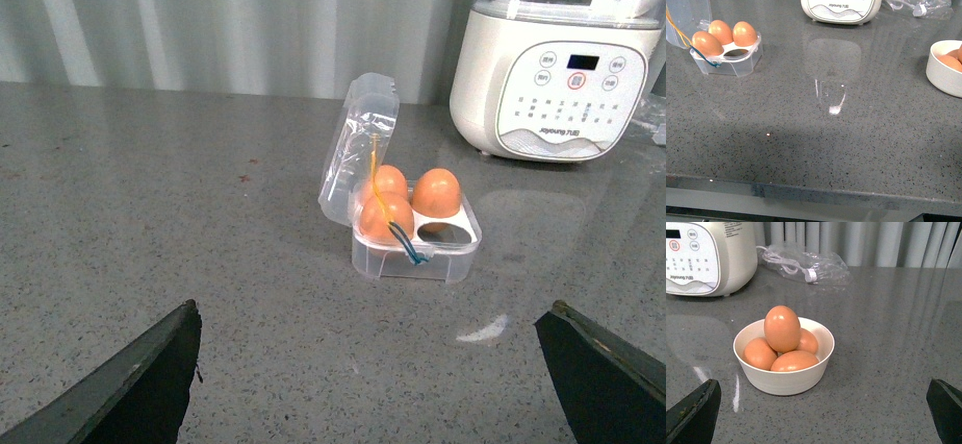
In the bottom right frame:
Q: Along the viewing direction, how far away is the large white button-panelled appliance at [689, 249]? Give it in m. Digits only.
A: 0.424
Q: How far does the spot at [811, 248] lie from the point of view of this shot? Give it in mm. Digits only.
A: 681
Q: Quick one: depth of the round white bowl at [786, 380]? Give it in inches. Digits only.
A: 10.4
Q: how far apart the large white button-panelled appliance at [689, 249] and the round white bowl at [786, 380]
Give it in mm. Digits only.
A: 312
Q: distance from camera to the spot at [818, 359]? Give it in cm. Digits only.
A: 29.9
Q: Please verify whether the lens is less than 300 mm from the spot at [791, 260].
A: no
